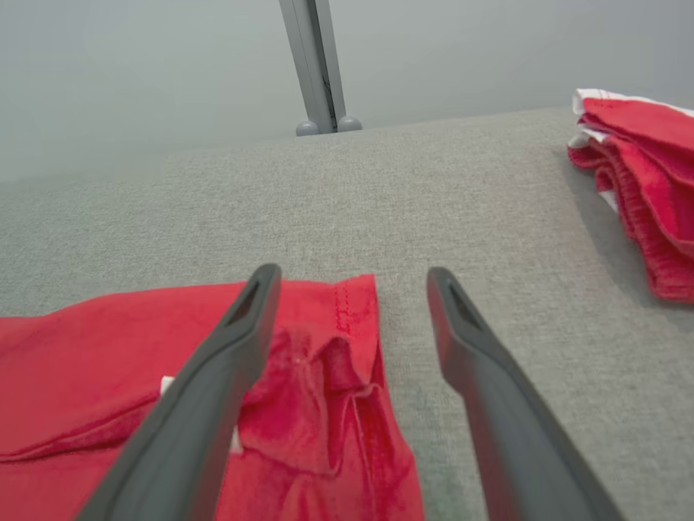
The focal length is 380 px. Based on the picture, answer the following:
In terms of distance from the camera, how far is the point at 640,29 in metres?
0.479

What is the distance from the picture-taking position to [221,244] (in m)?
0.229

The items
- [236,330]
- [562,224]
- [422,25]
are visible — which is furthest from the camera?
[422,25]

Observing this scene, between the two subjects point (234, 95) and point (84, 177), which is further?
point (234, 95)

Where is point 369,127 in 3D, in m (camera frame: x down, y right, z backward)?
(-0.220, 0.037, -0.610)

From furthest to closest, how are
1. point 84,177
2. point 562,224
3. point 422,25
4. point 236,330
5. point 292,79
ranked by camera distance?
point 292,79
point 422,25
point 84,177
point 562,224
point 236,330

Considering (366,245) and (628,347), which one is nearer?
(628,347)

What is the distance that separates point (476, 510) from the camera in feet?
0.390

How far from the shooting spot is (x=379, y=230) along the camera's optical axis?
0.709 feet

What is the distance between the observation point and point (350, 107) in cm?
59.2

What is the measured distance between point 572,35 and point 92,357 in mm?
644

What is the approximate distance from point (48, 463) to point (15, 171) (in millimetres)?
839

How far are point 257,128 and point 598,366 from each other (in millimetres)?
605

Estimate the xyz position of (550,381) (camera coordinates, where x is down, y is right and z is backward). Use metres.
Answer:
(0.047, 0.079, -0.142)

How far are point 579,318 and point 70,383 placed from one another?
0.221 metres

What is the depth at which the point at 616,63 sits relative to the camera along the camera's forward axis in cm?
51.3

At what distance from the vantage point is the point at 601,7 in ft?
1.534

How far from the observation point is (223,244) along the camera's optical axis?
0.229 m

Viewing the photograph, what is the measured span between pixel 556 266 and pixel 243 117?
22.35 inches

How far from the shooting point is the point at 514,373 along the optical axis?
7.1 cm

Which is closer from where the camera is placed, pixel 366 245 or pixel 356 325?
pixel 356 325

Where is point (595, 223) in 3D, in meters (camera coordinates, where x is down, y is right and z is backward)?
(-0.020, 0.135, -0.196)

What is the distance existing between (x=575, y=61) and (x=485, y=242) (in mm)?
495
